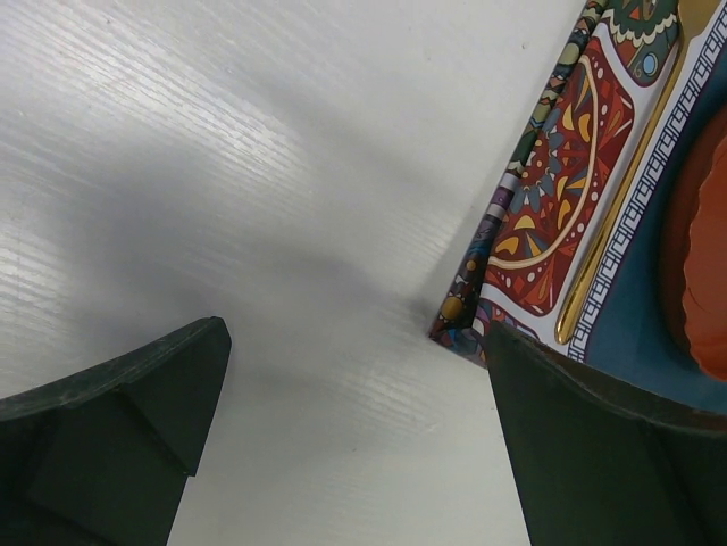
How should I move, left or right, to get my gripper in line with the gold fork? right
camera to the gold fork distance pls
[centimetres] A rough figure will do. 20cm
